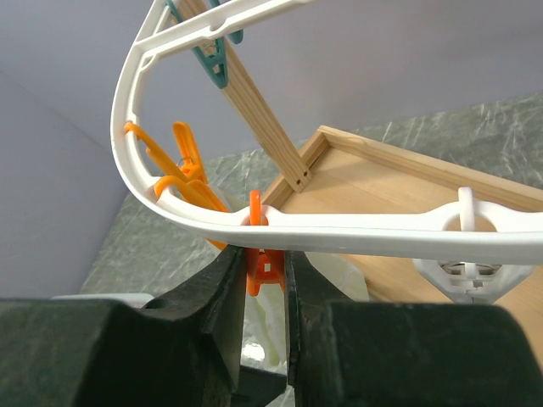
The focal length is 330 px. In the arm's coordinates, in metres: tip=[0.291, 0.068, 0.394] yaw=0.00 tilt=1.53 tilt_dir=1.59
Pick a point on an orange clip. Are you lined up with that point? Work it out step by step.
Orange clip: at (265, 259)
Spot straight below the gripper: (417, 378)
Offset right in the image ≈ 0.003 m
Offset up in the image ≈ -0.011 m, after correcting for the viewing angle (in raw pixels, the point is above the landing spot)
Image right, in the arm's axes = (cos(yaw), sin(yaw)) = (cos(0.00), sin(0.00)) = (1.000, 0.000)
Image up, in the arm's axes = (-sin(yaw), cos(yaw)) = (0.000, 1.000)
Move = offset right × image right + offset up × image up = 0.003 × (1.000, 0.000) + (-0.011) × (0.000, 1.000) = (0.003, -0.011) m
Target = tip + move = (0.291, 0.068) + (0.003, -0.011) = (0.294, 0.057) m
Length of the move = √(0.003² + (-0.011)²) = 0.011 m
Lined up (within 0.02 m)? 0.011 < 0.02, so yes
